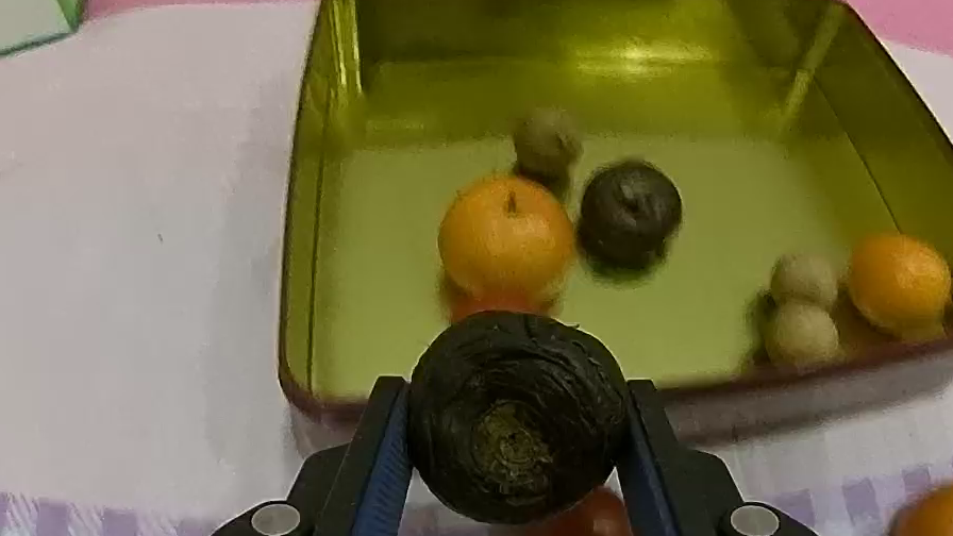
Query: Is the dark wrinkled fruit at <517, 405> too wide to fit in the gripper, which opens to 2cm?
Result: Yes.
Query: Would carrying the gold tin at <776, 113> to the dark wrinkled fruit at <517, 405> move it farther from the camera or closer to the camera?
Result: Closer.
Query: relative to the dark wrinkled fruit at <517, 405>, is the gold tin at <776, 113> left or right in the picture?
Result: Right.
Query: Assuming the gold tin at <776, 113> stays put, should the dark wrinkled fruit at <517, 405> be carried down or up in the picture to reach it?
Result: Up.
